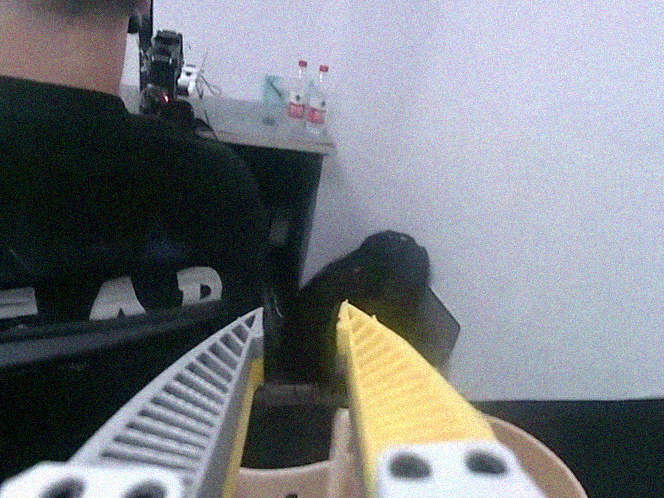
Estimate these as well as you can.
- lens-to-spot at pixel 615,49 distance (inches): 24.4
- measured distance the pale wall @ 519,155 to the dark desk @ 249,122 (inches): 28.2
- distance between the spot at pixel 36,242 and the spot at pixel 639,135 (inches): 26.4
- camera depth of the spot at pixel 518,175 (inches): 30.6
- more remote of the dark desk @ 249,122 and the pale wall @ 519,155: dark desk
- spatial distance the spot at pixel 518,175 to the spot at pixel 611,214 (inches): 6.8
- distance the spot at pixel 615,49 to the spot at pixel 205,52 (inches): 38.8
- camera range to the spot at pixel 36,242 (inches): 12.9
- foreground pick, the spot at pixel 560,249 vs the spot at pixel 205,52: spot at pixel 560,249
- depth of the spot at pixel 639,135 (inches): 23.5
